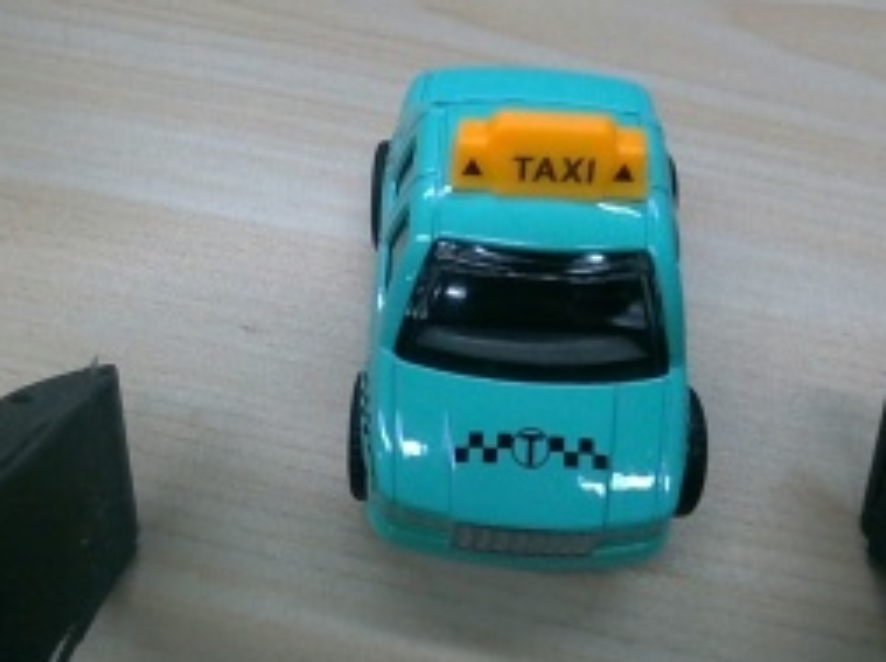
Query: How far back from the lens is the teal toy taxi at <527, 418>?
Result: I'd say 7.0 cm.
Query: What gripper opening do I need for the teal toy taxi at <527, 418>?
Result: 3.0 cm or so.
